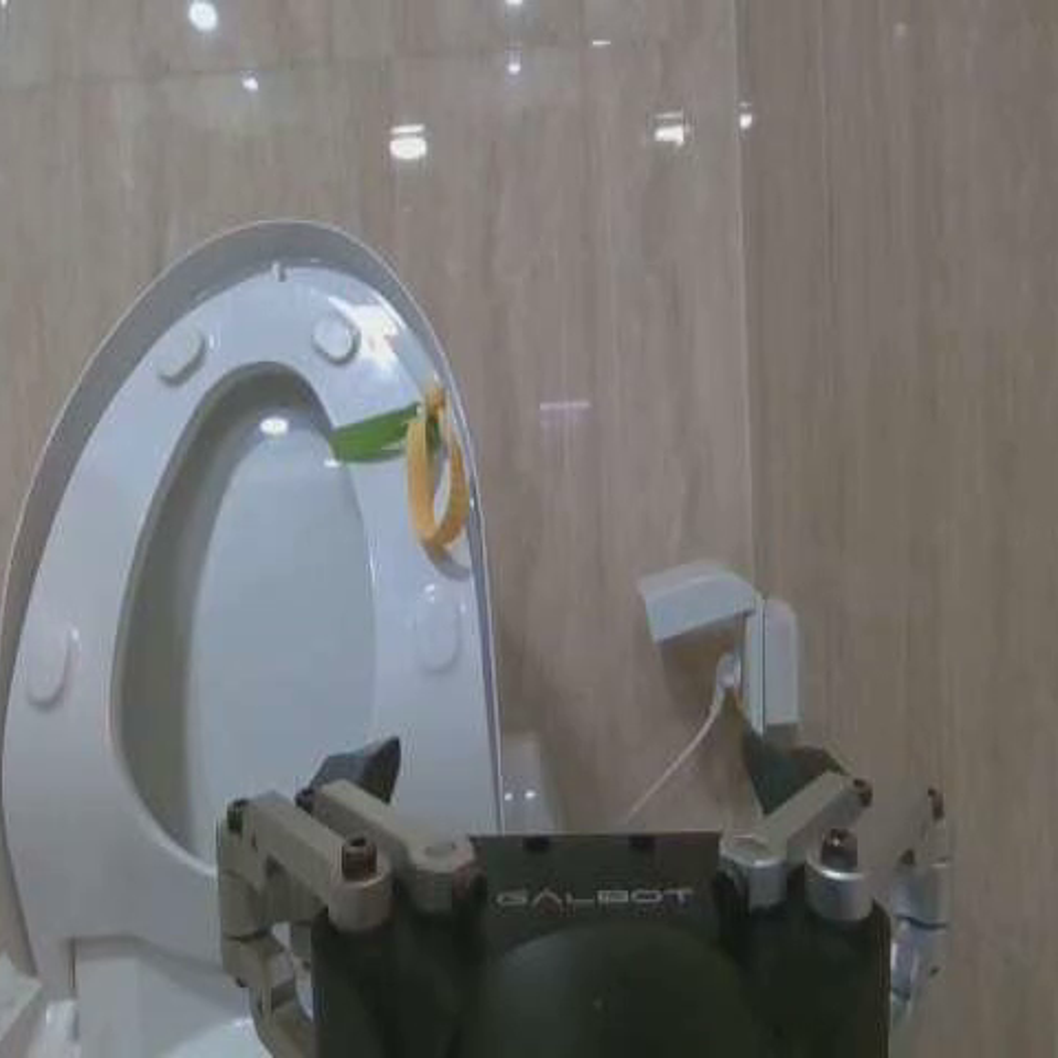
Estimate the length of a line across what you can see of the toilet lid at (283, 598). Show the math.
Actual span ~ 36.4 cm
Edges: (3, 618), (485, 585)
Span in pixels = sqrt((485 - 3)**2 + (618 - 585)**2) = 483 px
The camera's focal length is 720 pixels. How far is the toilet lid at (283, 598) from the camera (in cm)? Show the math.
Distance = focal length * actual span / span in pixels = 720 * 36.4 / 483 = 54.3 cm
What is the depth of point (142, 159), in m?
0.846
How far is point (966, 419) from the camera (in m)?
0.424
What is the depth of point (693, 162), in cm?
83.7
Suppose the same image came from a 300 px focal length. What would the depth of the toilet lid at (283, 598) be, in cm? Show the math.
Distance = focal length * actual span / span in pixels = 300 * 36.4 / 483 = 22.6 cm
